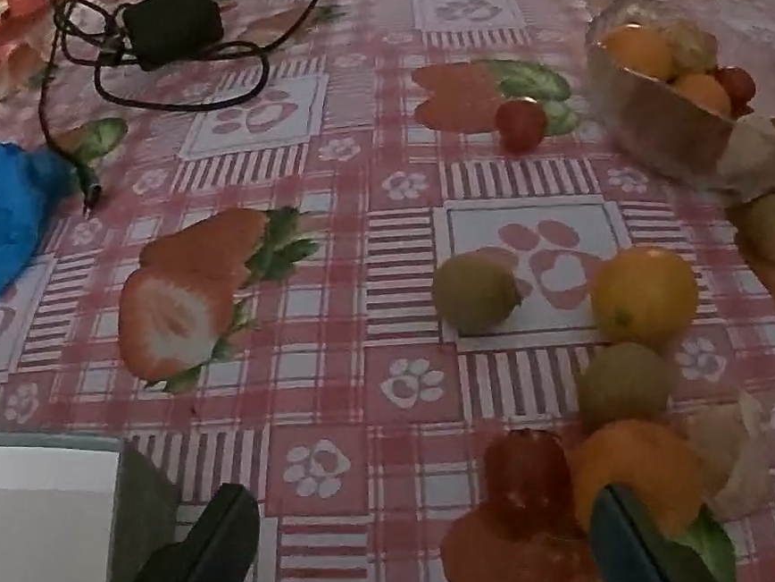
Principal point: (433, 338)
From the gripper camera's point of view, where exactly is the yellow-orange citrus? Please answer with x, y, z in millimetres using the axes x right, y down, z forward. (65, -16, 150)
